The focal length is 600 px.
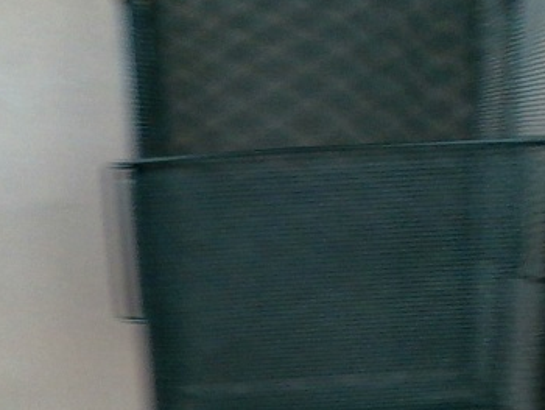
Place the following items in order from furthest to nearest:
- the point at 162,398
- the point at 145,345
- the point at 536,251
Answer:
1. the point at 536,251
2. the point at 162,398
3. the point at 145,345

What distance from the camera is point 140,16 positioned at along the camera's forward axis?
0.381 m

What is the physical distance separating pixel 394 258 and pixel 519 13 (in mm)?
189

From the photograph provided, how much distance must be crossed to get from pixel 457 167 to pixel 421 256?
73mm

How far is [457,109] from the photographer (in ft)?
1.554

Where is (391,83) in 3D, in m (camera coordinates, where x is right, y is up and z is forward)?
(0.088, 0.090, 0.467)

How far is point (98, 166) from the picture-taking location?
1.497ft

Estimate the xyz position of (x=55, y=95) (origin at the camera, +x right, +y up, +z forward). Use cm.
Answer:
(-16.2, 8.1, 44.9)

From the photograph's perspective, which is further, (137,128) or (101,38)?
(101,38)

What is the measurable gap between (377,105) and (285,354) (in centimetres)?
20.7

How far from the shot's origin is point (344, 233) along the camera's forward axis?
47.4 cm

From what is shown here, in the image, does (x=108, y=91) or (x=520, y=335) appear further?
(x=108, y=91)

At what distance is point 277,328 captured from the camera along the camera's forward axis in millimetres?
478

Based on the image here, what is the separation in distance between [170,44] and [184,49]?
0.011m

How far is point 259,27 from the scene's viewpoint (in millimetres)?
455

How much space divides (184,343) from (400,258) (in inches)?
7.27

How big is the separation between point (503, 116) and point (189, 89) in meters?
0.224

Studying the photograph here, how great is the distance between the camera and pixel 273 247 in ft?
1.545

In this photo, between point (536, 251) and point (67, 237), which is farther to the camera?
point (67, 237)

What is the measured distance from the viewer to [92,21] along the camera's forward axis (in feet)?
1.465

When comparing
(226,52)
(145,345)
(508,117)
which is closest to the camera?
(145,345)

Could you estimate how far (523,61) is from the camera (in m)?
0.400

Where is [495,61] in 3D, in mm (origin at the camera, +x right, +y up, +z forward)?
(157, 100, 448)
